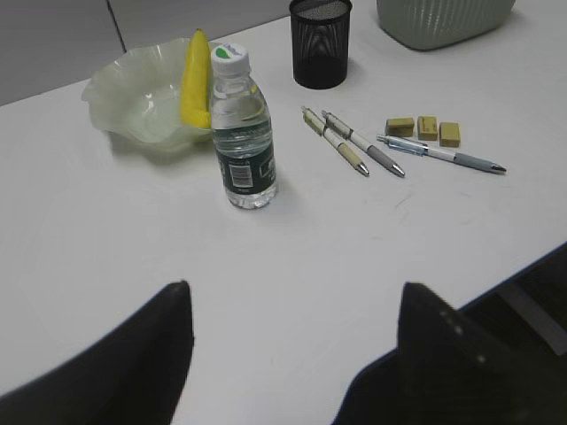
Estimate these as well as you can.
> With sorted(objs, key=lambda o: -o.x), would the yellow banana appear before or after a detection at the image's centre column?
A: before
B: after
B
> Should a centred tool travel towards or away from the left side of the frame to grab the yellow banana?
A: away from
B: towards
B
